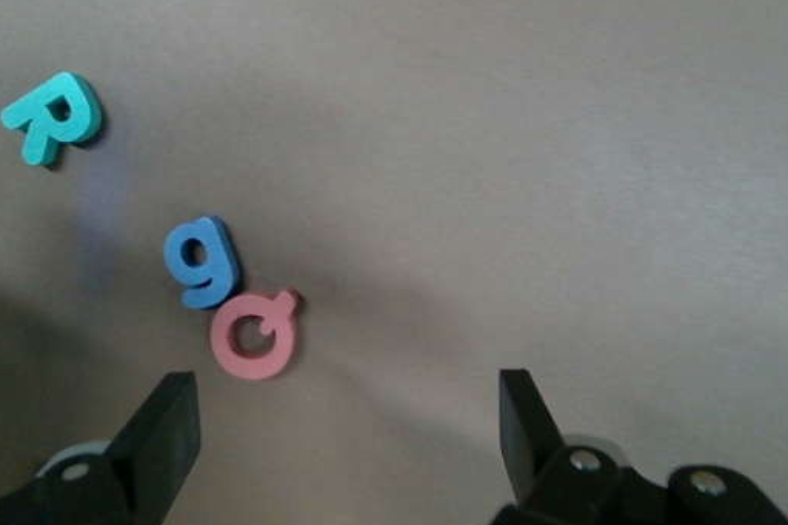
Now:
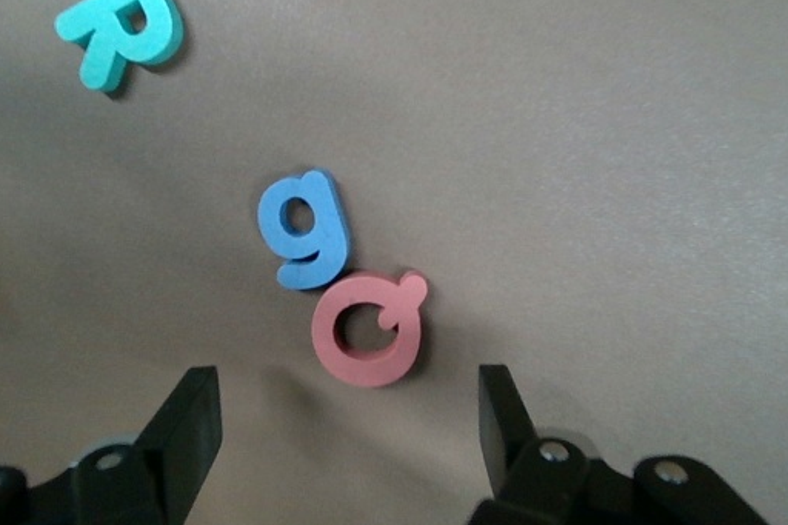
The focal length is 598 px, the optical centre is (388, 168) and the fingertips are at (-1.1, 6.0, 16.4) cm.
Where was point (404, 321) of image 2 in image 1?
[279, 327]
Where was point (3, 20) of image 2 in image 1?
out of view
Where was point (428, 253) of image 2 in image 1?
[300, 269]
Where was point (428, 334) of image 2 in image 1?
[301, 334]
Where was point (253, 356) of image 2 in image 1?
[169, 362]
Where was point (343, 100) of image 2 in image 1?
[226, 160]
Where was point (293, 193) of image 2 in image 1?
[189, 235]
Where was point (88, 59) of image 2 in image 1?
[28, 142]
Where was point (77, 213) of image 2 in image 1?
[28, 260]
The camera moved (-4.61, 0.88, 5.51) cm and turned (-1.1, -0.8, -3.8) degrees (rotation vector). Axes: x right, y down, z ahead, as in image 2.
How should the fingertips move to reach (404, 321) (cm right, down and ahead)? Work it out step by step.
In image 1: (279, 327)
Lens distortion: small
Without the rotation = (279, 327) rotated by (1.1, 0.8, 3.8) degrees = (278, 307)
Parallax in x = 278 - 404 = -126 px
Pixels from centre = 278 - 388 = -110 px
Depth = (focal length · move right - pixels from centre · move ahead) / parallax = (598 · (-4.61) - (-110) · 5.51) / (-126) = (-2756.78 - (-606.1)) / (-126) = -2150.68 / (-126) = 17.1 cm
Right of the camera = (x - centre x) · depth / focal length = (404 - 388) · 17.1 / 598 = 0.5 cm
Down from the camera = (y - centre y) · depth / focal length = (321 - 168) · 17.1 / 598 = 4.4 cm
Offset = (right, down, depth) - fingertips = (0.5, 4.4, 17.1) - (-1.1, 6.0, 16.4) = (1.6, -1.6, 0.7) cm
Between the fingers? maybe
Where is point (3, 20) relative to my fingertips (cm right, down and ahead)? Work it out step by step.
In image 1: out of view, so can't triangulate
Depth by eye ≈ 18.6 cm
Right of the camera ≈ -12.1 cm
Down from the camera ≈ -4.7 cm
Offset = (right, down, depth) - fingertips = (-12.1, -4.7, 18.6) - (-1.1, 6.0, 16.4) = (-11.0, -10.7, 2.2) cm
Between the fingers? no
